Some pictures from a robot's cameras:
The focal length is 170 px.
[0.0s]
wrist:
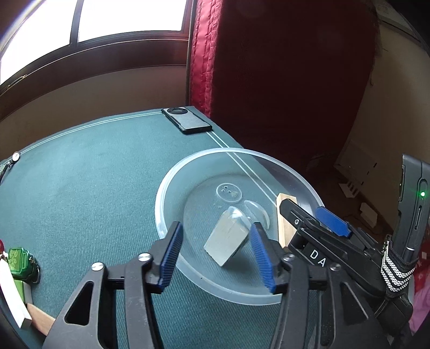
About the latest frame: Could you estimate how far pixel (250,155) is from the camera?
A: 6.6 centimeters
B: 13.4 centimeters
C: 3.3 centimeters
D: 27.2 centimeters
D

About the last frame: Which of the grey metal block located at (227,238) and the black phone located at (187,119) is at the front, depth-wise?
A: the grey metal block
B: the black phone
A

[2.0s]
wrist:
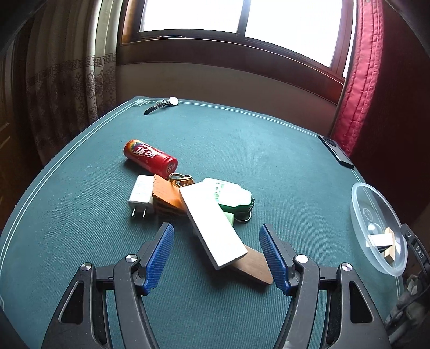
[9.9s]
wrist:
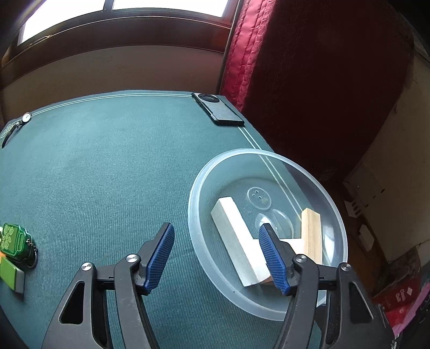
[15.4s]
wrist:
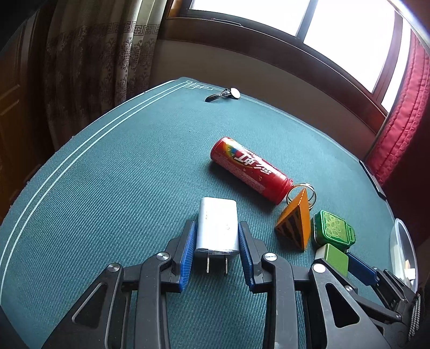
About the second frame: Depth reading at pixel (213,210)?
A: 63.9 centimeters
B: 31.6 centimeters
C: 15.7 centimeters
C

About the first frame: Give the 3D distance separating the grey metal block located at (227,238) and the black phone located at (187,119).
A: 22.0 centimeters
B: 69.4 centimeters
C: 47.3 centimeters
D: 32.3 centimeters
D

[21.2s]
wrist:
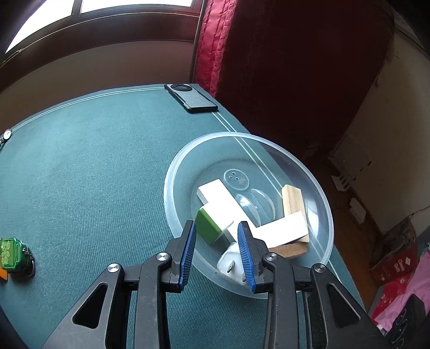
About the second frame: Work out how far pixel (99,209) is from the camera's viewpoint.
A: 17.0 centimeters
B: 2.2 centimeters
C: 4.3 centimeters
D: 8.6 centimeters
A

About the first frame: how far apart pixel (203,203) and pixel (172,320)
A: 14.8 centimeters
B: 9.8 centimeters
A

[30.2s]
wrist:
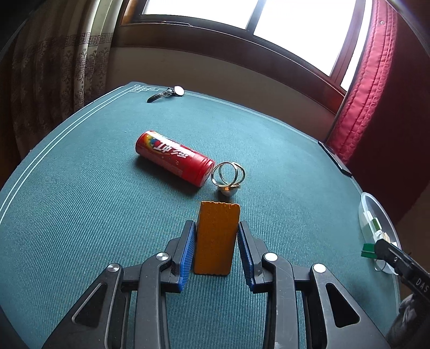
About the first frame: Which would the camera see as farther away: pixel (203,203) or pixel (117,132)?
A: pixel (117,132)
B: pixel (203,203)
A

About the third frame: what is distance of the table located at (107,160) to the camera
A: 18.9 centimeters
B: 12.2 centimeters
A

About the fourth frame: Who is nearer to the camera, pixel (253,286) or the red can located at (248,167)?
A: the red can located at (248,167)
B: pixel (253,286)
B

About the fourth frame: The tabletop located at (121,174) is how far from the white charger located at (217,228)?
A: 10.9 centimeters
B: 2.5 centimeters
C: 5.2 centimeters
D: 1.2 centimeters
A

